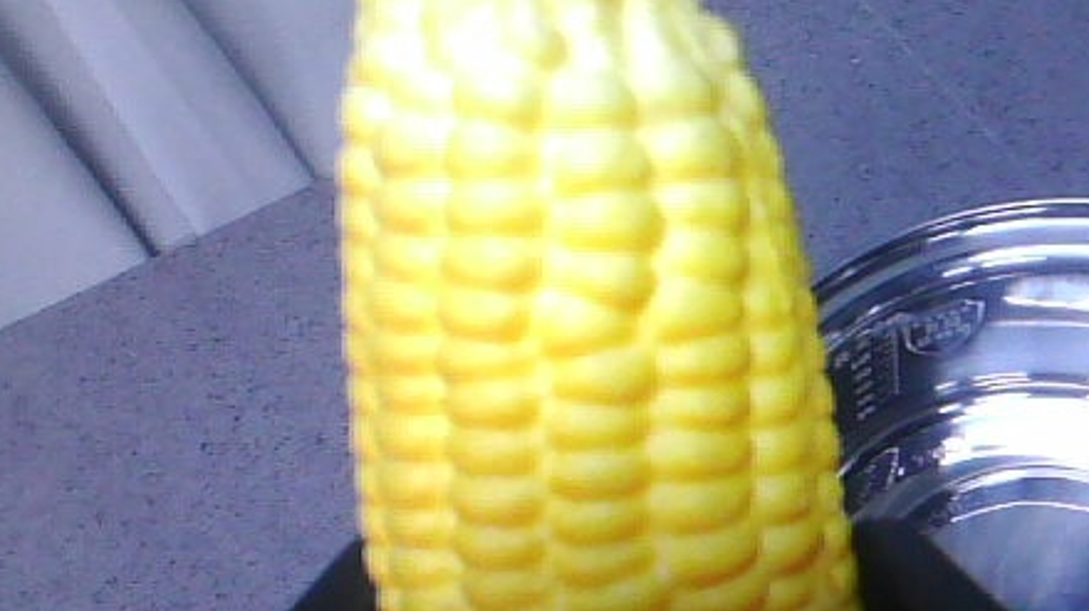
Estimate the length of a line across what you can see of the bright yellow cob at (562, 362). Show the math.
True size ≈ 3.7 cm
Edges: (353, 387), (815, 332)
Size in the image = √((815 - 353)² + (387 - 332)²) = 465 px
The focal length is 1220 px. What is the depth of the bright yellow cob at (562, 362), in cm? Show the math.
Distance from the camera = focal length × true size / size in the image = 1220 × 3.7 / 465 = 9.7 cm
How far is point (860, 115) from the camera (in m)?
0.61
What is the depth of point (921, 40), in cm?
63.0
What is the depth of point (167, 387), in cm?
58.9
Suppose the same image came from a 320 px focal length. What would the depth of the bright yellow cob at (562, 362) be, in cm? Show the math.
Distance from the camera = focal length × true size / size in the image = 320 × 3.7 / 465 = 2.5 cm
